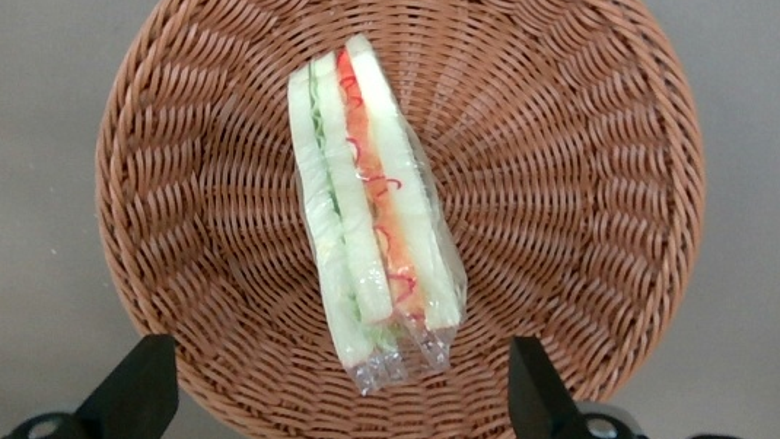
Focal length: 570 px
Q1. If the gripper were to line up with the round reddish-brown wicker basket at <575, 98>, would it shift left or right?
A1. right

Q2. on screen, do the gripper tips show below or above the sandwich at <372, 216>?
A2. below

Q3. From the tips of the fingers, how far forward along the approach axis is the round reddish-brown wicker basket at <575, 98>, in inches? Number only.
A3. 5.9

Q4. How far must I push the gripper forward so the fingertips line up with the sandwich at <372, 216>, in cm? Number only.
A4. 6.5

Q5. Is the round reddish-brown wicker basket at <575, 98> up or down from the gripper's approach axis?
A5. up

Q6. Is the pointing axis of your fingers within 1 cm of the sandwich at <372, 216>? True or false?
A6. false

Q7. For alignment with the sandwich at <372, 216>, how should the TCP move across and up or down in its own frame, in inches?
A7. right: 0.2, up: 0.8

